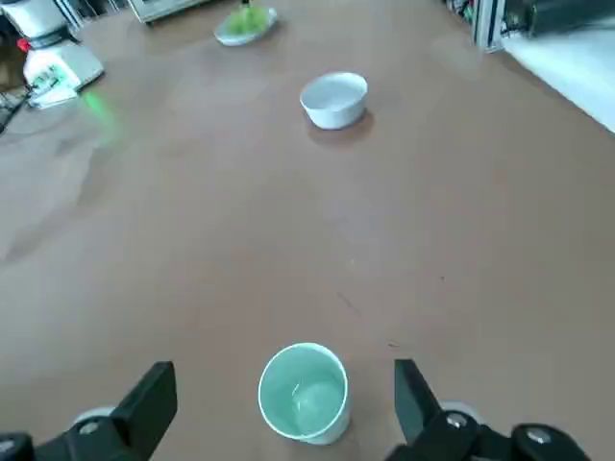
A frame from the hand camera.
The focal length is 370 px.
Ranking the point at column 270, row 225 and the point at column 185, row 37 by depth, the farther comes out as the point at column 185, row 37.
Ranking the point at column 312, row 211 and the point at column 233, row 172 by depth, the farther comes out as the point at column 233, row 172.
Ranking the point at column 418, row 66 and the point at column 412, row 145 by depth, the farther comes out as the point at column 418, row 66.
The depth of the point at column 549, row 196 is 468 millimetres.
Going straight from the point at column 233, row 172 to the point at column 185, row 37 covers 752 millimetres.
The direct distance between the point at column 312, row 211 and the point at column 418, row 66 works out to 407 millimetres.
